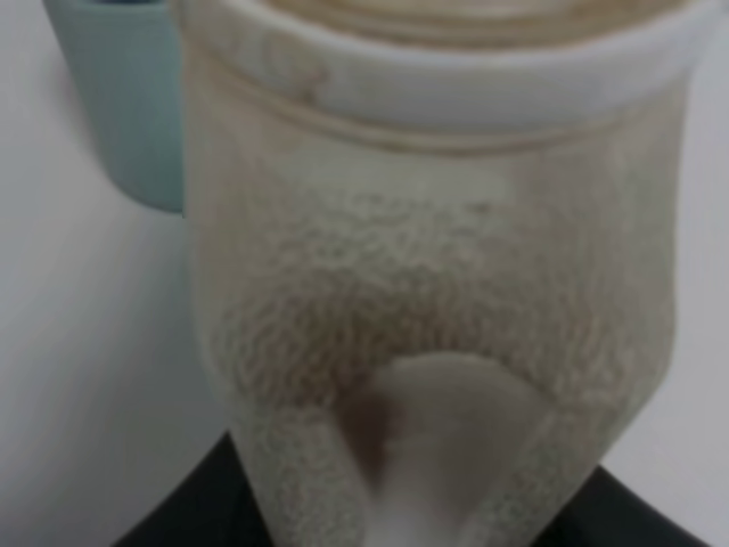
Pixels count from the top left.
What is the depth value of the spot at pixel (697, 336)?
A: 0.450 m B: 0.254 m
B
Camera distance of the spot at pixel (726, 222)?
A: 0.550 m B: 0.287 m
B
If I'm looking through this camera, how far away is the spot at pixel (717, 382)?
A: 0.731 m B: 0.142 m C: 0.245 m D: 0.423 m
C
